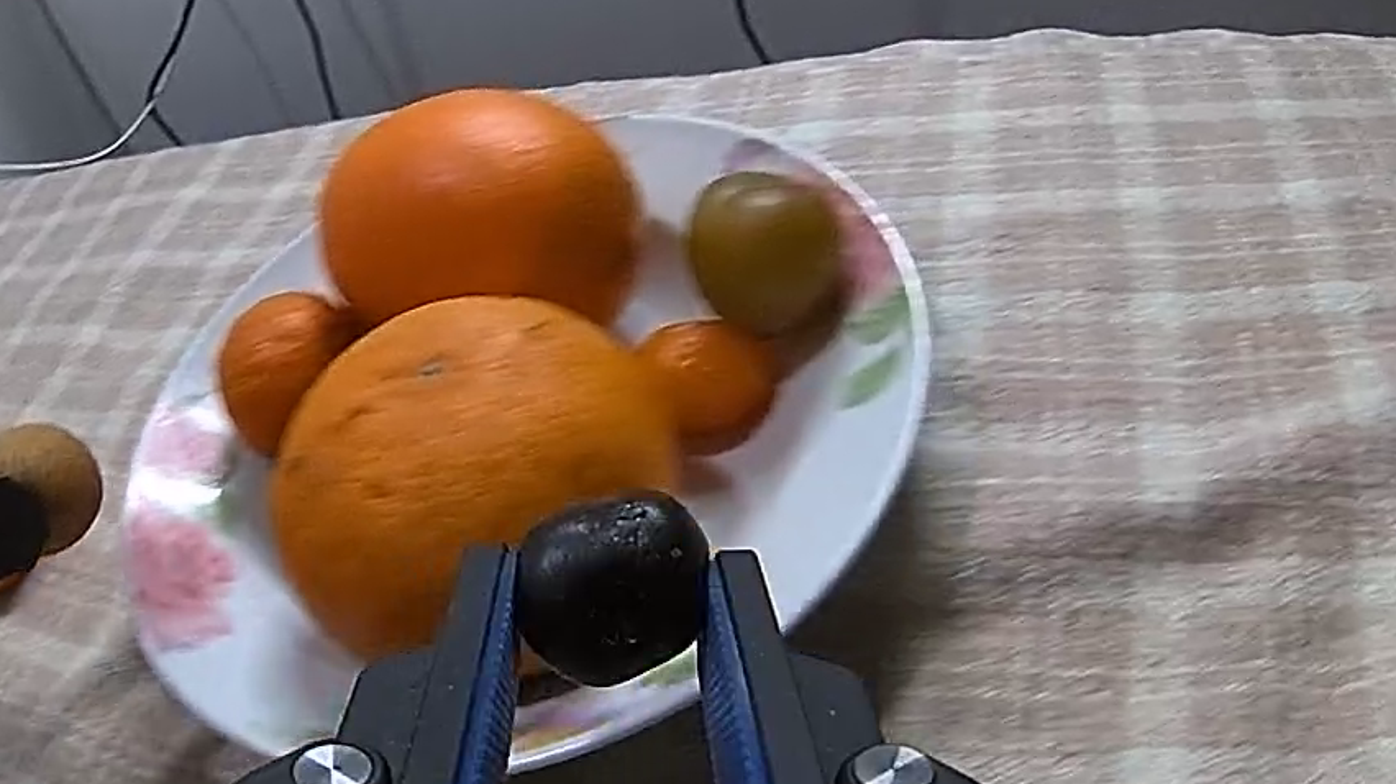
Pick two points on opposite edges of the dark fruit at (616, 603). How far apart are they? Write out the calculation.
Real span ≈ 2.2 cm
Endpoints: (595, 503), (632, 678)
Span in pixels = √((632 - 595)² + (678 - 503)²) = 179 px
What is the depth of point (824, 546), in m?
0.16
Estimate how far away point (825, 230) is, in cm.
19.3
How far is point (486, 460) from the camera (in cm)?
15.3
